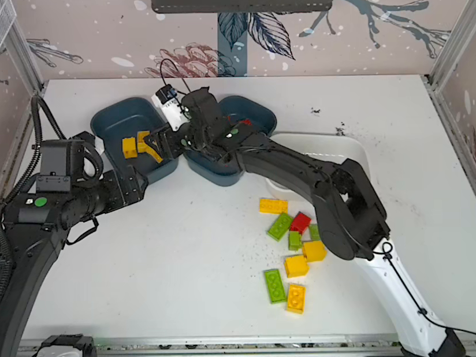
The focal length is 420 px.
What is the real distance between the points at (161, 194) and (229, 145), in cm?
32.9
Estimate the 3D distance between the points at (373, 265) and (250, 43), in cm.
74.2
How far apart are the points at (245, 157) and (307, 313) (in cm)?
34.7
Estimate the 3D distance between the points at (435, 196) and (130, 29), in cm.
88.8
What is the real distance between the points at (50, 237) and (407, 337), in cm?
55.7
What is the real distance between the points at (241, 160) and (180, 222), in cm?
29.0
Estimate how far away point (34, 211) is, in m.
0.55
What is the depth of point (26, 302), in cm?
53.1
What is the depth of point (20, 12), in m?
1.09
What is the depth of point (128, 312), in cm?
83.2
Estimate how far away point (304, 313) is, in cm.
82.2
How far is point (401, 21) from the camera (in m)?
1.15
